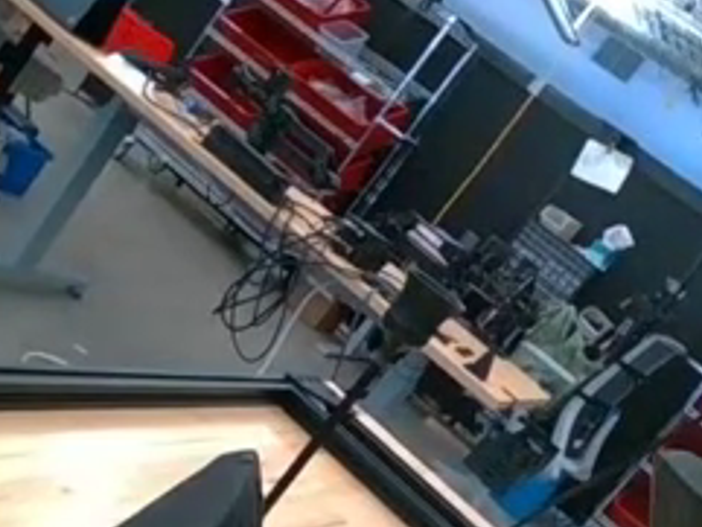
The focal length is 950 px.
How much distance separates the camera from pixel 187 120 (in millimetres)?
2586

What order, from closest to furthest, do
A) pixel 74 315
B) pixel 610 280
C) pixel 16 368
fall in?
1. pixel 16 368
2. pixel 74 315
3. pixel 610 280

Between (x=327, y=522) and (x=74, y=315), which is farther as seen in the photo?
(x=74, y=315)

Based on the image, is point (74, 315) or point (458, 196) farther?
point (458, 196)

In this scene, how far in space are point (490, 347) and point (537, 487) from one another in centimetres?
79.7

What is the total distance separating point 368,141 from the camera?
489.5cm

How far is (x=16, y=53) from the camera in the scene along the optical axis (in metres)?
3.00

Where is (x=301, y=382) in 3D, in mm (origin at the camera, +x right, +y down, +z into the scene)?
(-45, 111, 868)

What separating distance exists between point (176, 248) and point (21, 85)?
158.2cm

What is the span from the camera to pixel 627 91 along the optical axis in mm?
4816

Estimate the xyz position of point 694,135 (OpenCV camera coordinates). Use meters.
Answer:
(1.702, -0.628, 4.678)

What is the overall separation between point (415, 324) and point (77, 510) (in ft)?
0.67

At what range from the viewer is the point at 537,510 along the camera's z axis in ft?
10.51

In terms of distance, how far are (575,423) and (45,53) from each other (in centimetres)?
226.4

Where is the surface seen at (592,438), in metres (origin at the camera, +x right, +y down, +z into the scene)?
(0.909, 0.660, 3.486)

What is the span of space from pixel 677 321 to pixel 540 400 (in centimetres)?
205.3

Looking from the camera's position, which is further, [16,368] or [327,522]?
[327,522]

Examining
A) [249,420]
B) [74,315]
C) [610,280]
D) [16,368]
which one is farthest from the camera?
[610,280]

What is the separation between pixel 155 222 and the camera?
4.78 meters

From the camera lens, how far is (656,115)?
4750 mm

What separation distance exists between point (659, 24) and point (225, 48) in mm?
2213

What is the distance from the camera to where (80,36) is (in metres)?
2.65

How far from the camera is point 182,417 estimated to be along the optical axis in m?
0.67
